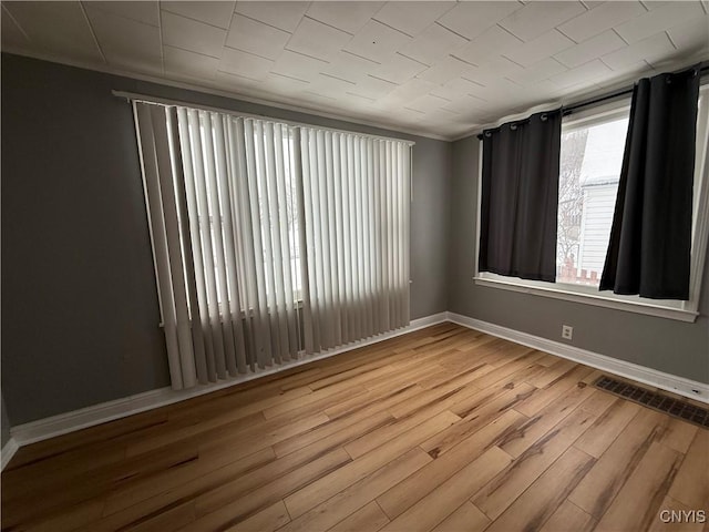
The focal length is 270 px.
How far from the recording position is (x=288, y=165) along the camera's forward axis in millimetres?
2410

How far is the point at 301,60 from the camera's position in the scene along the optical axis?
1783mm

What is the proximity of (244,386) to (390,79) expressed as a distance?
2733mm

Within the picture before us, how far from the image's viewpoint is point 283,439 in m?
1.74

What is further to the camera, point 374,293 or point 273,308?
point 374,293

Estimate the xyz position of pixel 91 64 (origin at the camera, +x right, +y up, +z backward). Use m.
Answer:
(-1.67, 1.28, -1.73)

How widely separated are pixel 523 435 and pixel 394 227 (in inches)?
83.8

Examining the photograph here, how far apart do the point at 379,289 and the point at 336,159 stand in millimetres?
1444

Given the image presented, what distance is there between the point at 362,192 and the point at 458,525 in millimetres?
2520

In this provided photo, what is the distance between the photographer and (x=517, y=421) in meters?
1.82

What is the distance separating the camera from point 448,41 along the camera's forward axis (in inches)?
64.5

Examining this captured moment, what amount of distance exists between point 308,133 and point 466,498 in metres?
2.74

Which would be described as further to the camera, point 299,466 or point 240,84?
point 240,84

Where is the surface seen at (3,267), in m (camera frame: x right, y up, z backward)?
(-2.08, -0.01, -1.62)

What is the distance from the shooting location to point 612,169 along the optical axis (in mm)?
2301

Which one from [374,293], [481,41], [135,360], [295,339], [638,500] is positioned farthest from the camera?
[374,293]

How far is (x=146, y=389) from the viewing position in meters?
2.06

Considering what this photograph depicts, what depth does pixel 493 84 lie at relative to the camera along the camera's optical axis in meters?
2.18

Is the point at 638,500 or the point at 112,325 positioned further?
the point at 112,325

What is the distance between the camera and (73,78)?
1711 mm

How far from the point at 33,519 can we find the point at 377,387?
6.47ft

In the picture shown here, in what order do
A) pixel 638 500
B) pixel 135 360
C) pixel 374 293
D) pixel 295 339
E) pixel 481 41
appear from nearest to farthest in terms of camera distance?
pixel 638 500
pixel 481 41
pixel 135 360
pixel 295 339
pixel 374 293

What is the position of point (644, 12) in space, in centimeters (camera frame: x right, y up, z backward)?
(152, 133, -143)
